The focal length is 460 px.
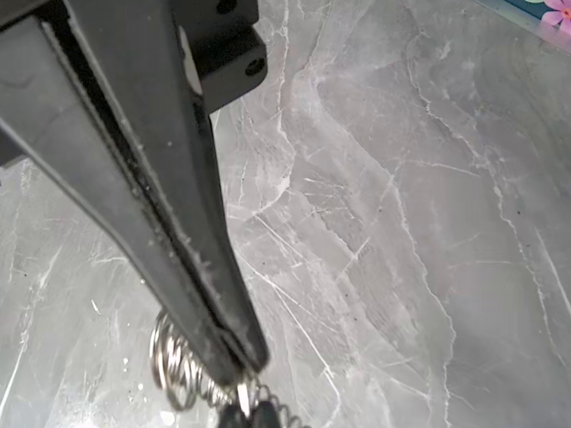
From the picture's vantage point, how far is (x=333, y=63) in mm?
551

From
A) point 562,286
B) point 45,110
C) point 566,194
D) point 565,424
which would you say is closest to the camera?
point 45,110

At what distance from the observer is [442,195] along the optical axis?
1.492 feet

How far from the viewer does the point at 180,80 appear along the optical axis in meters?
0.083

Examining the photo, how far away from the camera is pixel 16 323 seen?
1.505ft

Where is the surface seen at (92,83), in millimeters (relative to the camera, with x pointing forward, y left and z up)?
(84, 37, 23)

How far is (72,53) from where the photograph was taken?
0.269 ft

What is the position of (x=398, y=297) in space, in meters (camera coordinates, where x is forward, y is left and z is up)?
(0.418, -0.094, -0.064)

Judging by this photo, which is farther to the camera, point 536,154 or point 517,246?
point 536,154

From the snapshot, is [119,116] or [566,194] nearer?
[119,116]

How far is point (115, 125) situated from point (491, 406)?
371 mm

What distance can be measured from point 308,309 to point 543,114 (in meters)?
0.290

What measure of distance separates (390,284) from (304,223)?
0.094 m

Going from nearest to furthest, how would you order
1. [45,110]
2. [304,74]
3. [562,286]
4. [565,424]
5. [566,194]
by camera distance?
[45,110], [565,424], [562,286], [566,194], [304,74]

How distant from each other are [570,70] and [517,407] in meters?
0.317

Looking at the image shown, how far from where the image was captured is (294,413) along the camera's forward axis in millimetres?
389

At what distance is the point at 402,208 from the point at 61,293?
13.73 inches

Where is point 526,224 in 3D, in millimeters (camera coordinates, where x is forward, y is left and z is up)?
(431, -205, -6)

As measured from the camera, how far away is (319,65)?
1.813 feet

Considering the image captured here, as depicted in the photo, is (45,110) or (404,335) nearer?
(45,110)

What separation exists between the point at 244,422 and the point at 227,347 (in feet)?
0.043

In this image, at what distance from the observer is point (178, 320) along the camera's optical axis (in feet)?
0.284

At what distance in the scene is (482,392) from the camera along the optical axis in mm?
379
